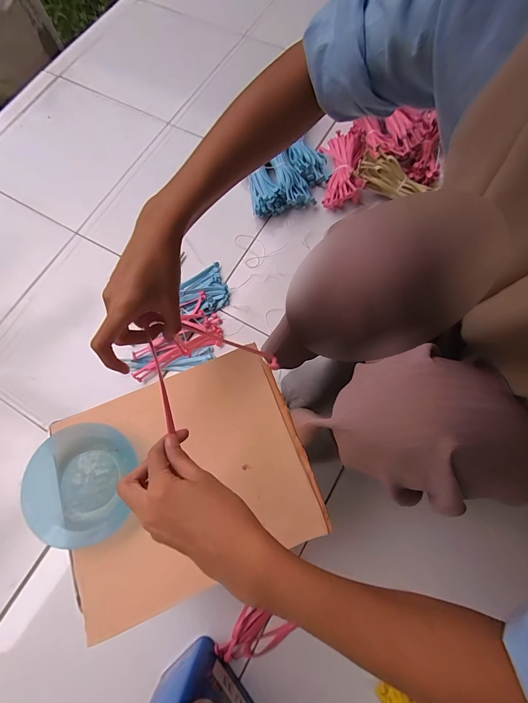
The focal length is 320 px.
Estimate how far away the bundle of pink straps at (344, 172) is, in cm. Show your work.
Edge pixels: (340, 130), (339, 209)
Physical size ≈ 18.5 cm
Size in pixels = √((340 − 339)² + (209 − 130)²) = 79 px
Depth = focal length × physical size / size in pixels = 320 × 18.5 / 79 = 74.9 cm
